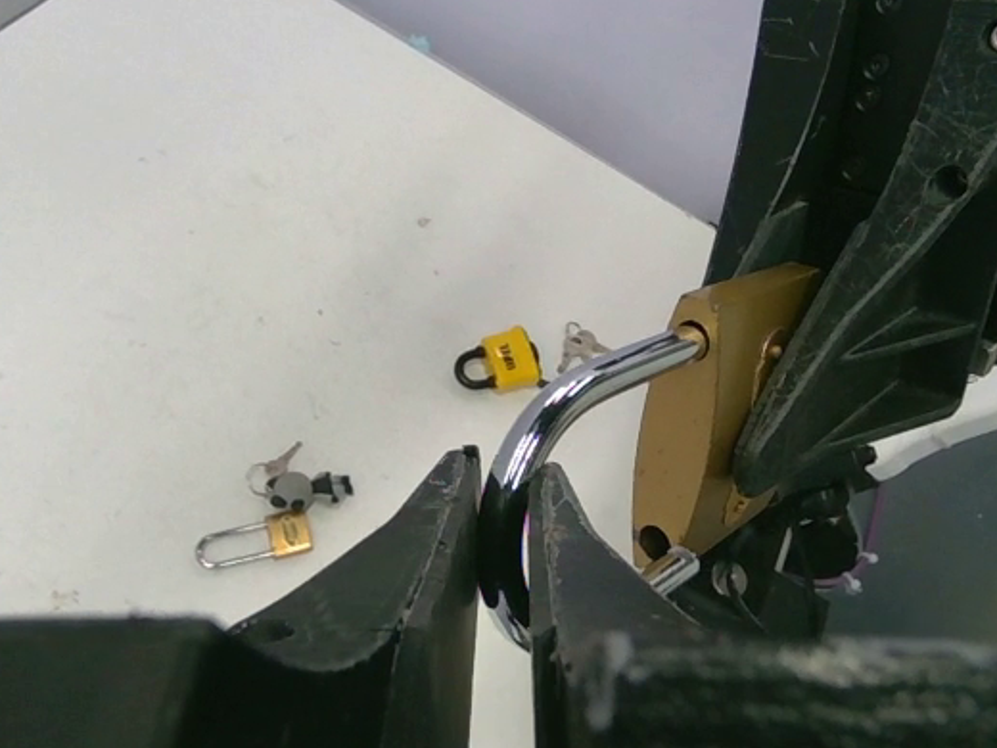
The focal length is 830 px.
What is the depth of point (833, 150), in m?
0.21
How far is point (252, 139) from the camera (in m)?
0.72
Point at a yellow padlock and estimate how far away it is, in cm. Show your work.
Location: (507, 351)
Opposite edges: (455, 368), (537, 354)
Span in the image = √((537 − 455)² + (368 − 354)²) = 83 px
Actual span ≈ 6.7 cm
Distance = focal length × actual span ÷ span in the image = 830 × 6.7 ÷ 83 = 67.0 cm
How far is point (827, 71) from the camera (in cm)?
19.9
